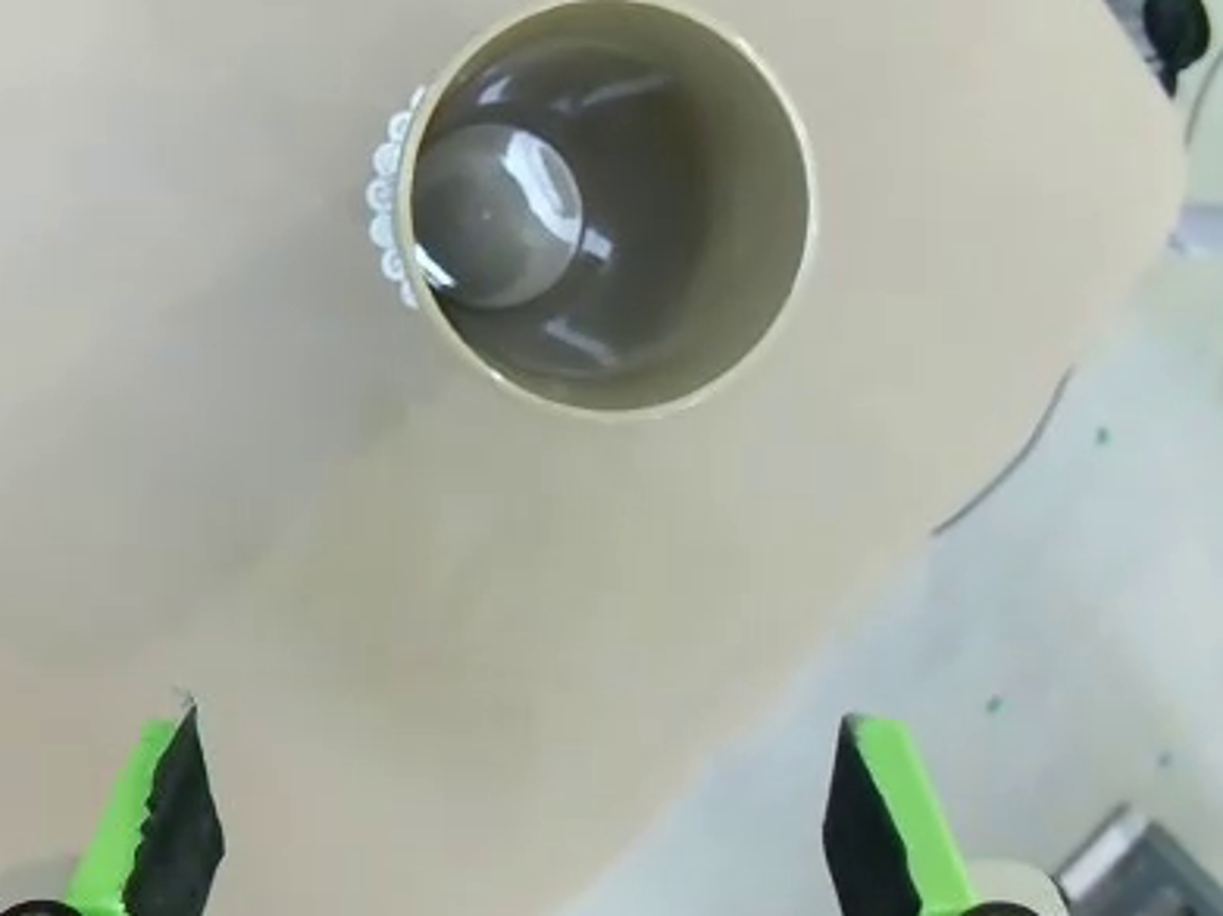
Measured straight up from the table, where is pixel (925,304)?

It's 0.0 centimetres up.

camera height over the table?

It's 37.6 centimetres up.

